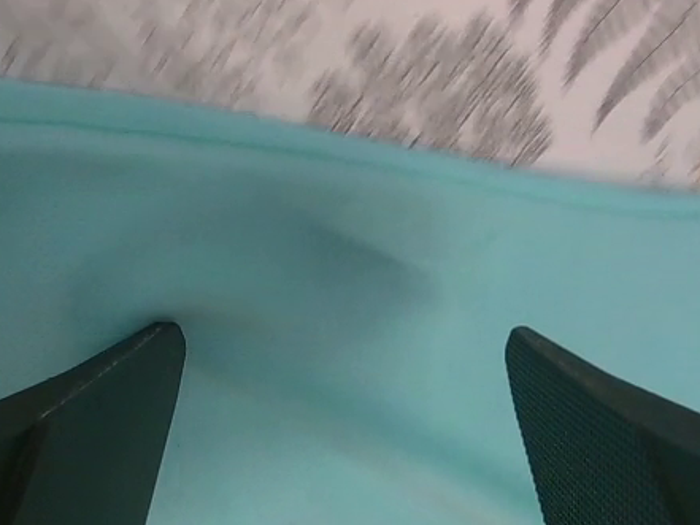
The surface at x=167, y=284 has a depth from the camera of 145 millimeters.
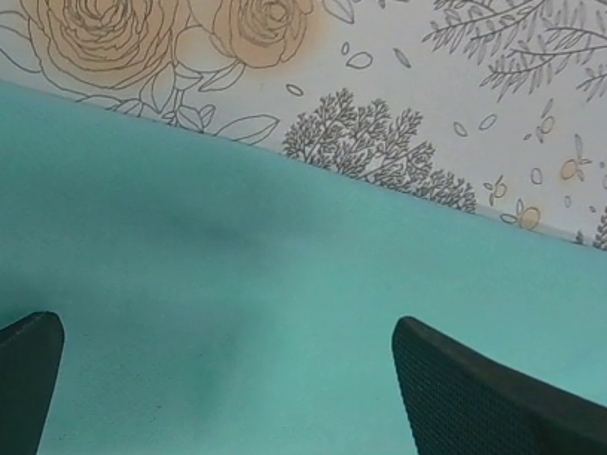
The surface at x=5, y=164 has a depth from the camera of 127 millimeters.
